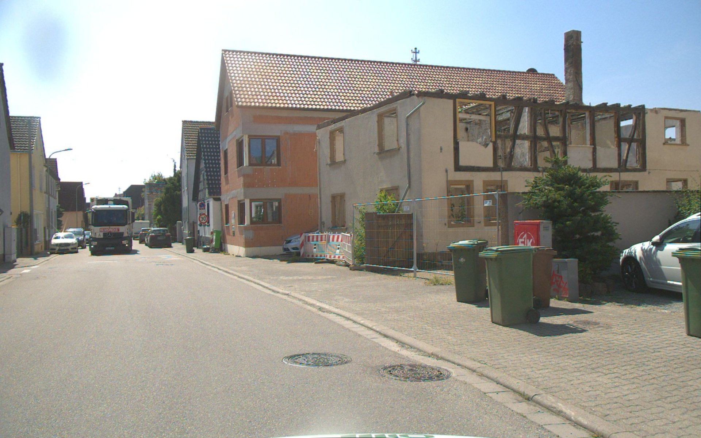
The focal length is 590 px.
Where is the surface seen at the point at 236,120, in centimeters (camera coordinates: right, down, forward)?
(-618, -464, 3038)

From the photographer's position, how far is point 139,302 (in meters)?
11.7

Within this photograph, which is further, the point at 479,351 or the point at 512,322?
the point at 512,322

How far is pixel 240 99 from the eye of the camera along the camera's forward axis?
1138 inches

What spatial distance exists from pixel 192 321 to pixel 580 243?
7298 millimetres

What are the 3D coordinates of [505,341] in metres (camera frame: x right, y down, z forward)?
(1.87, 1.51, 7.39)

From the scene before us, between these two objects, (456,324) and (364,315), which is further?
(364,315)

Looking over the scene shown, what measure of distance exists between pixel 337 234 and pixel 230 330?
45.8 ft

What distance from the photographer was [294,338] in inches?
314

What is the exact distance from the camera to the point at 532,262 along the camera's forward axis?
8.48 m

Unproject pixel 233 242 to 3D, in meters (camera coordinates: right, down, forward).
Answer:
(-6.64, 1.38, 32.04)

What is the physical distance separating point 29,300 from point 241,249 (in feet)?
54.6

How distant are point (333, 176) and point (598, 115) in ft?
36.3

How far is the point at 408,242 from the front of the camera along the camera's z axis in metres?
18.7

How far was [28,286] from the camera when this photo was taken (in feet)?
54.8

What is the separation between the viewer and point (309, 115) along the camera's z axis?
2989 centimetres

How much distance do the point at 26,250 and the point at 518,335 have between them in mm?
38614

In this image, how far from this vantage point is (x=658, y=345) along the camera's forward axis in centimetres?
664

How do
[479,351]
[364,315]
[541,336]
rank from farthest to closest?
[364,315] → [541,336] → [479,351]

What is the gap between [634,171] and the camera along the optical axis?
23.0 meters

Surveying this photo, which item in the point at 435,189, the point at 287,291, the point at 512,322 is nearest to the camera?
the point at 512,322

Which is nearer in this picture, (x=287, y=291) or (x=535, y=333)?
(x=535, y=333)

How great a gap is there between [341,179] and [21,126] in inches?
1180
